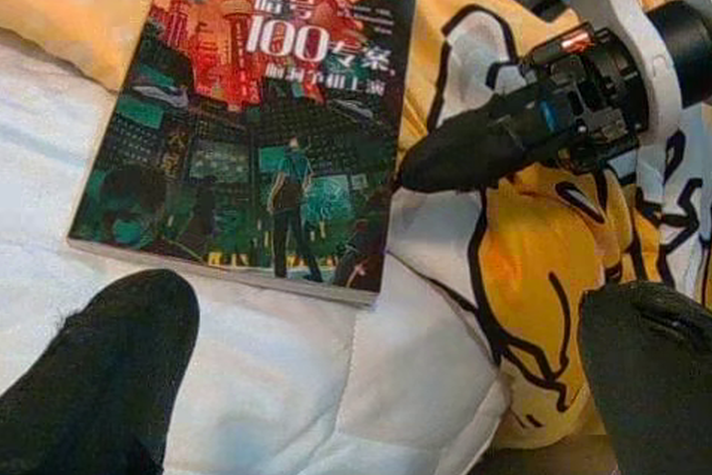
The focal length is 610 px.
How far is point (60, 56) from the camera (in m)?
0.305
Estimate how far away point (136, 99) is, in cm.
29.3
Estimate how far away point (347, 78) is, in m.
0.307
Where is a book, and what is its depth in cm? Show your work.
Pixel: (257, 105)
Opposite edges: (126, 76), (398, 139)
Size in the image = √((398 − 126)² + (139 − 76)²) = 279 px
Real size ≈ 13.8 cm
Distance from the camera = focal length × real size ÷ size in the image = 610 × 13.8 ÷ 279 = 30.2 cm
